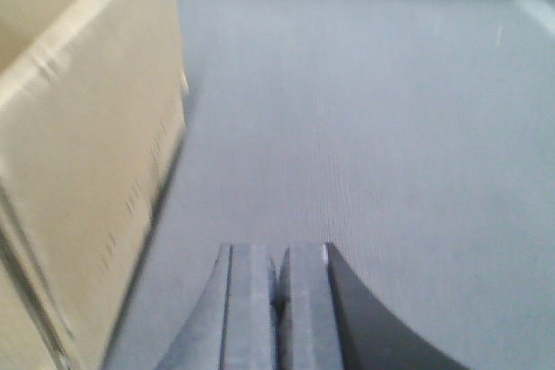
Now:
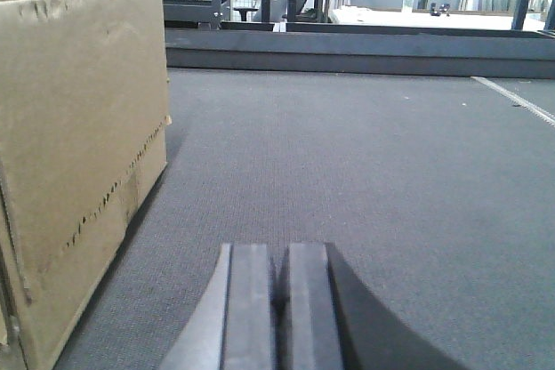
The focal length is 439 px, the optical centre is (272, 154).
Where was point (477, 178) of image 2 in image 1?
[500, 145]
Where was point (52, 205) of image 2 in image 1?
[82, 247]
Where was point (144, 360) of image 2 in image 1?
hidden
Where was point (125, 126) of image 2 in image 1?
[143, 121]
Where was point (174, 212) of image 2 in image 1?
[195, 187]
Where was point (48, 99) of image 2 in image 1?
[68, 156]
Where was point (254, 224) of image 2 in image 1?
[273, 204]
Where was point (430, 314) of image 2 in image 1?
[439, 315]
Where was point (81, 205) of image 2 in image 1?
[108, 226]
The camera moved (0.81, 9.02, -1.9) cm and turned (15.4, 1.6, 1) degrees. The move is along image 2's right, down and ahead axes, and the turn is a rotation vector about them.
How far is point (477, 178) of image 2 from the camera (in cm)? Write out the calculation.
Same point in image 1: (500, 145)
Lens distortion: small
Without the rotation = (500, 145) rotated by (-15.4, -1.6, -1) degrees = (492, 261)
Disparity in y = 261 - 178 = 83 px
Pixels from centre = 261 - 154 = 107 px
Depth = (focal length * move down - pixels from centre * move ahead) / disparity = (439 * 9.02 - 107 * (-1.9)) / 83 = (3959.78 - (-203.3)) / 83 = 4163.08 / 83 = 50.2 cm
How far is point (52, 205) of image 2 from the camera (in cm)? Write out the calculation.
Same point in image 1: (82, 247)
Lens distortion: small
Without the rotation = (82, 247) rotated by (-15.4, -1.6, -1) degrees = (50, 387)
Disparity in y = 387 - 205 = 182 px
Pixels from centre = 387 - 154 = 233 px
Depth = (focal length * move down - pixels from centre * move ahead) / disparity = (439 * 9.02 - 233 * (-1.9)) / 182 = (3959.78 - (-442.7)) / 182 = 4402.48 / 182 = 24.2 cm
